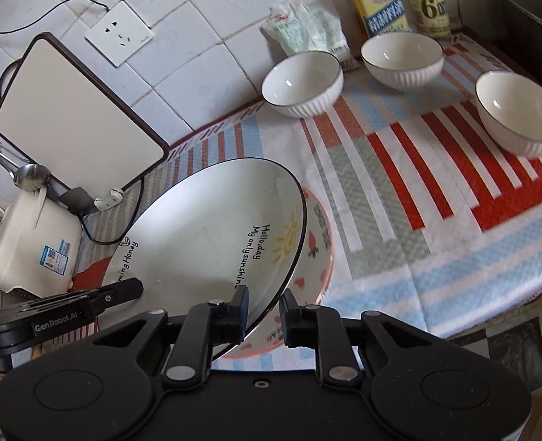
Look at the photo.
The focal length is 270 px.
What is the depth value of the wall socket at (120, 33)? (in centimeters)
31.1 cm.

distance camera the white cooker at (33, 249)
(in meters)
0.411 m.

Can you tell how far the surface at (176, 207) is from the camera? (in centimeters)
24.3 cm.

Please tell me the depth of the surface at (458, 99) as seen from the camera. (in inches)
11.0 in.

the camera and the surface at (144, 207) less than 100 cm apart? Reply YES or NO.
YES.

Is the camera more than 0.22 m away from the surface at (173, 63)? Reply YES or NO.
YES.

